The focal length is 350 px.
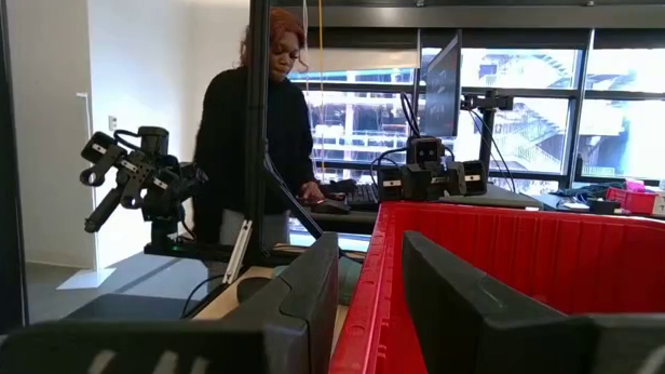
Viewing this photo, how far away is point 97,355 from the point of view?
1.43 inches

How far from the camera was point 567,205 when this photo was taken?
7.473ft

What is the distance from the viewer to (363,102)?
3.89 m

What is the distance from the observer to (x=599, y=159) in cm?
351.1

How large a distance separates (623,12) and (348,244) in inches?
151.11

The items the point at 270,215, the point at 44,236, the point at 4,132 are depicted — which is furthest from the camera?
the point at 44,236

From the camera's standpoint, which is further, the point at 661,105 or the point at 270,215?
the point at 661,105

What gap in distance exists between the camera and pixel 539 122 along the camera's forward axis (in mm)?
3583

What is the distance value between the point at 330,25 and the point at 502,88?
1.88 m

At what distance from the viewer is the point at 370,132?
391.7 centimetres

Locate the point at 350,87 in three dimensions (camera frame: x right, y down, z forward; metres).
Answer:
(0.198, -1.101, 3.891)

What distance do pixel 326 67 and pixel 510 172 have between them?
7.309 feet

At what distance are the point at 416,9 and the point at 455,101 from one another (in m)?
2.80

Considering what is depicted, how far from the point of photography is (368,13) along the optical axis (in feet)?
11.55

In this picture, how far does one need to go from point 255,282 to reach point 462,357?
69.1 cm

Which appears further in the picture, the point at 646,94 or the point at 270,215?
the point at 646,94

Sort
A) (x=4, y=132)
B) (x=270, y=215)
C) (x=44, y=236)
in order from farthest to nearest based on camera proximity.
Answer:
(x=44, y=236), (x=4, y=132), (x=270, y=215)

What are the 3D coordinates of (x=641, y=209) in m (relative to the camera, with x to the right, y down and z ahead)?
(1.906, 0.137, 2.105)

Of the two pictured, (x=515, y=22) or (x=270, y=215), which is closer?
(x=270, y=215)

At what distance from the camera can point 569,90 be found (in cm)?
347.7

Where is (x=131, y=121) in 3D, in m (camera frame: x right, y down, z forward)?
(-1.834, -0.595, 3.235)

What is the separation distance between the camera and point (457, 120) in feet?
3.61

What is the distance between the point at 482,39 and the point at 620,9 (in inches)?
47.19
